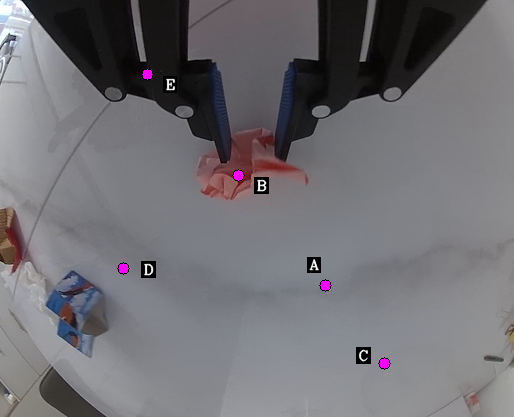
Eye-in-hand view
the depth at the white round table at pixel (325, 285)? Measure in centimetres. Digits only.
15.0
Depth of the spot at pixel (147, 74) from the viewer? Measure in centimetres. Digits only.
6.1
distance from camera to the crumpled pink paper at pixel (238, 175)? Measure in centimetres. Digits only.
11.1
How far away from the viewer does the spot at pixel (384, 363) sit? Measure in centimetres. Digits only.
17.0
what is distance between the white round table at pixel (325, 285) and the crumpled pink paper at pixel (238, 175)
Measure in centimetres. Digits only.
9.7
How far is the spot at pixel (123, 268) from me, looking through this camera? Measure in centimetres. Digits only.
16.3
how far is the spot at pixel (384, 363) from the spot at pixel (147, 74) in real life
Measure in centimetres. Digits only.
28.1
